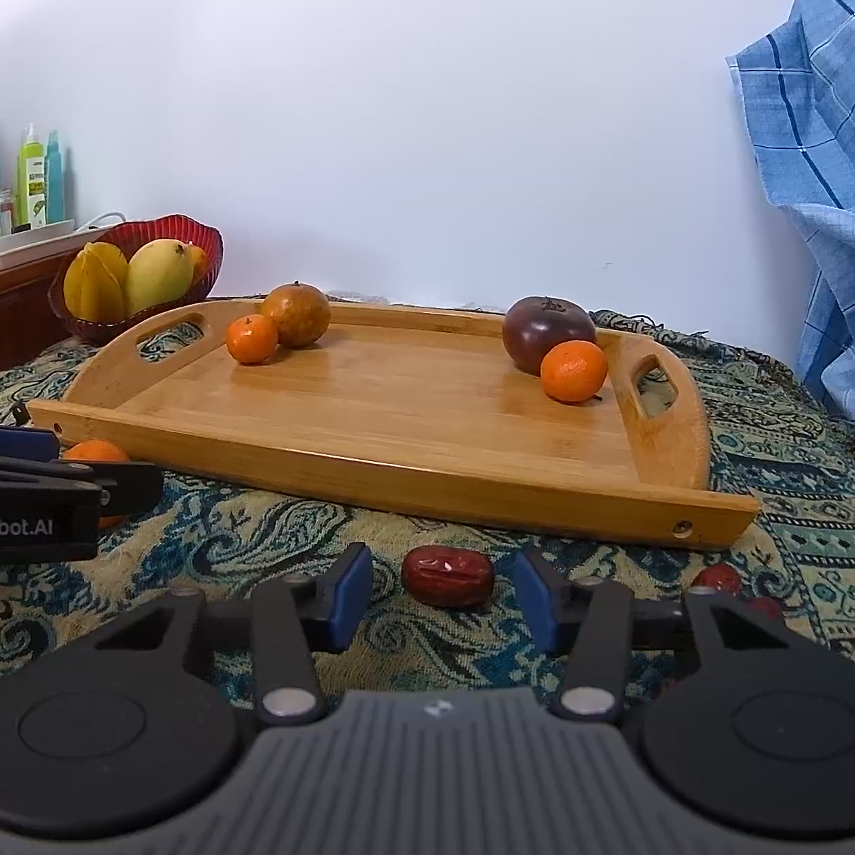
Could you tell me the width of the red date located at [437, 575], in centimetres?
2.0 cm
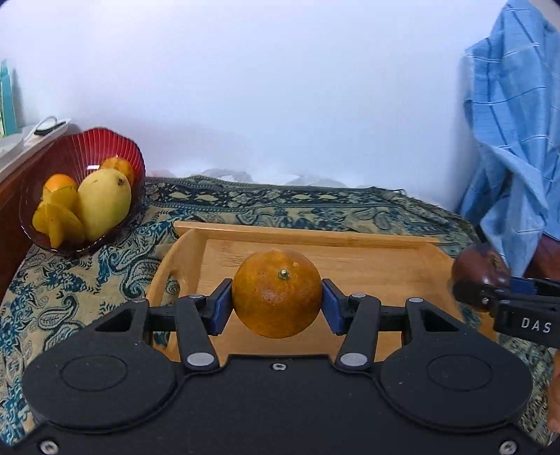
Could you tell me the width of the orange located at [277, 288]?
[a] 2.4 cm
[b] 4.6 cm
[b] 4.6 cm
